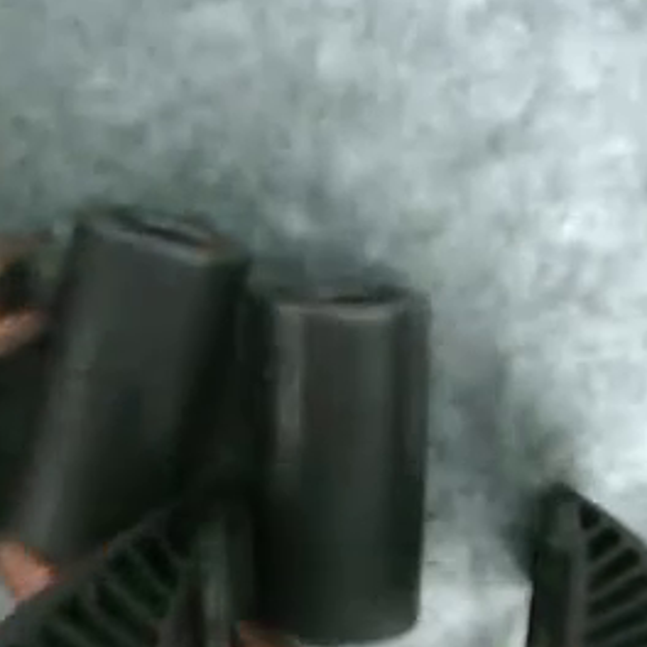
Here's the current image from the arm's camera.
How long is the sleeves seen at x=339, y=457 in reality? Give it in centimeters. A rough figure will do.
I'd put the sleeves seen at x=339, y=457 at 4 centimeters.
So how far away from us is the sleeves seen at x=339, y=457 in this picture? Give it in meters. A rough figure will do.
About 0.11 meters from the camera.
